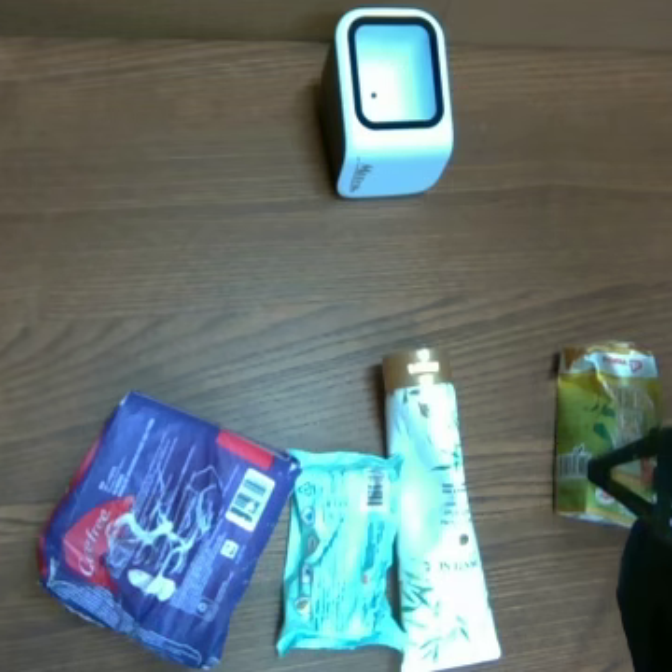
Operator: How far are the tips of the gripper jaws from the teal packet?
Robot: The gap is 12.5 in.
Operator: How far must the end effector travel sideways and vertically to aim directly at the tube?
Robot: Shift it 4.0 in to the right and 10.5 in down.
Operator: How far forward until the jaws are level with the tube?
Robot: About 7.8 in along the axis.
